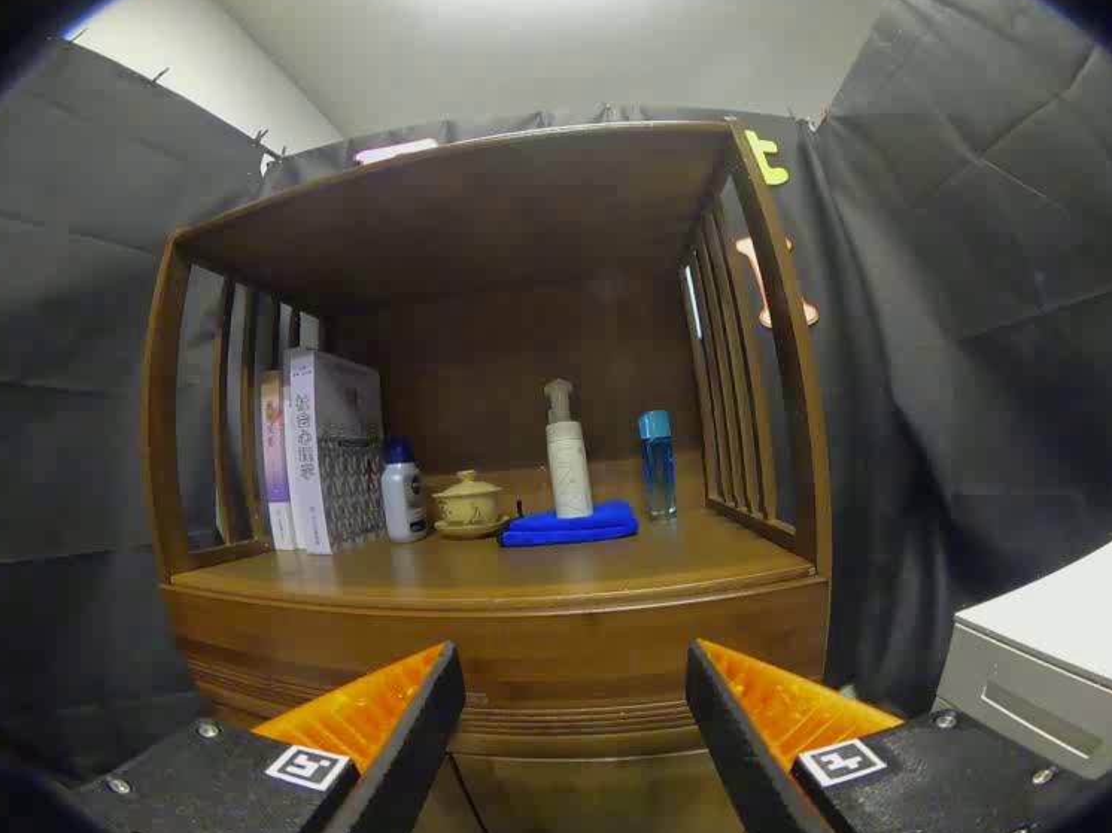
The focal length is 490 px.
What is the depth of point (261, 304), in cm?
51.0
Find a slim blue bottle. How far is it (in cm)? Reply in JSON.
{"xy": [653, 425], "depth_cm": 55.5}
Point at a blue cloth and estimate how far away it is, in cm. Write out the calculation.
Pixel: (534, 529)
Endpoints: (504, 531), (635, 517)
Size in the image = sqrt((635 - 504)**2 + (531 - 517)**2) = 132 px
Real size ~ 13.4 cm
Depth = focal length * real size / size in the image = 490 * 13.4 / 132 = 49.7 cm
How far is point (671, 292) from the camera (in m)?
0.662
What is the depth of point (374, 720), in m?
0.096
